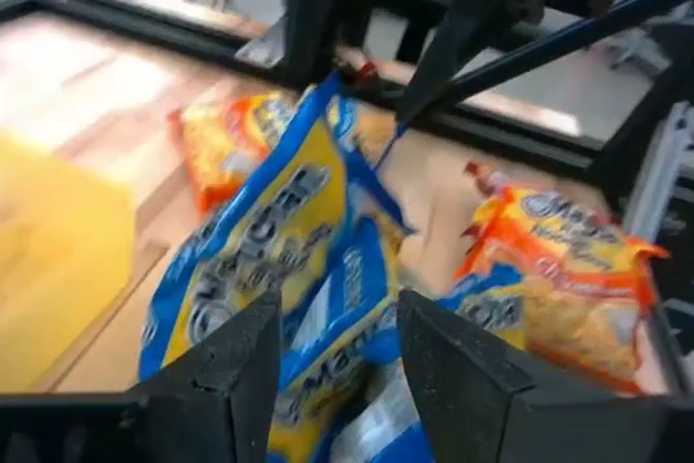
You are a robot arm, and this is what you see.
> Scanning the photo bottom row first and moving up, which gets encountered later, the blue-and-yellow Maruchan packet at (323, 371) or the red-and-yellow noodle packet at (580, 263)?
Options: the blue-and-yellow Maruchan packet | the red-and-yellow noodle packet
the red-and-yellow noodle packet
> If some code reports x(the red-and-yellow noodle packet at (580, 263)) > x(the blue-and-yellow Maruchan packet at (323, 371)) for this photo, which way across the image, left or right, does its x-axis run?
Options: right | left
right
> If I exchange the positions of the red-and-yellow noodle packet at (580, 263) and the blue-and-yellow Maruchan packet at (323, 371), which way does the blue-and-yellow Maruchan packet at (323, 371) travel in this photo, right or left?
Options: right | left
right
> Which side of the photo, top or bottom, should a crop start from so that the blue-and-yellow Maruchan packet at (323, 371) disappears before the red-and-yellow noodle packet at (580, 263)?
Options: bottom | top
bottom
